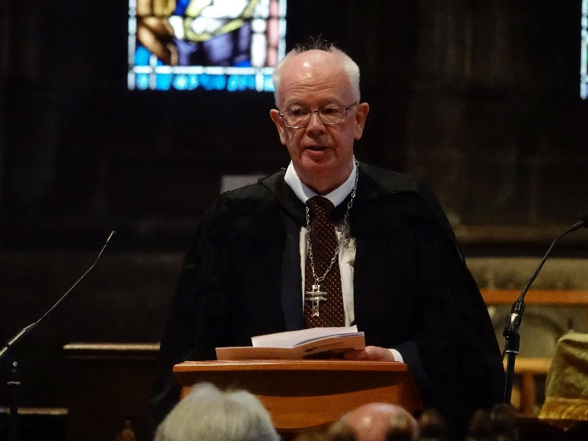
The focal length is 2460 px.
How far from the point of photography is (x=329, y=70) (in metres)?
8.54

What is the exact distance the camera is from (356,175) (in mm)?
9080

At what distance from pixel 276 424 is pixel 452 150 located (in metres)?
10.9

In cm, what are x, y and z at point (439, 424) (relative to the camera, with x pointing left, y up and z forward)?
(-23, -32, 385)

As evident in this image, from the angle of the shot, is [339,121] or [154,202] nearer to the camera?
[339,121]

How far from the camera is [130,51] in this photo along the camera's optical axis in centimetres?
1905

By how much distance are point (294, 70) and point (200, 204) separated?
9.94 meters

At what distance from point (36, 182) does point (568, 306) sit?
13.7 feet

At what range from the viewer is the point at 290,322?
8.60 meters

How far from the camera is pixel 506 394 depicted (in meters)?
8.09

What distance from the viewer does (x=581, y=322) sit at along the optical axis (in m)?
17.2

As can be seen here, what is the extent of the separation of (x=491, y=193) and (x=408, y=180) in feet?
29.7

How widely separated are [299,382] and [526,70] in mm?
11453

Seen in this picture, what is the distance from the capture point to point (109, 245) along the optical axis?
1807 cm

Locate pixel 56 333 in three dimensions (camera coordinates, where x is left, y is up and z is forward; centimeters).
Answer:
(174, -83, 1797)

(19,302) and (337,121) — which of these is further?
(19,302)

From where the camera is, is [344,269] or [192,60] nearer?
[344,269]

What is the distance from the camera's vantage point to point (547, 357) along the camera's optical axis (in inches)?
671

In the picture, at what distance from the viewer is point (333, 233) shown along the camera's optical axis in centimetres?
888

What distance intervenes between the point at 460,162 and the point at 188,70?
92.0 inches

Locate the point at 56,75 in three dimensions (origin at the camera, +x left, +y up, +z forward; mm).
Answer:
(1809, 1105, 18720)
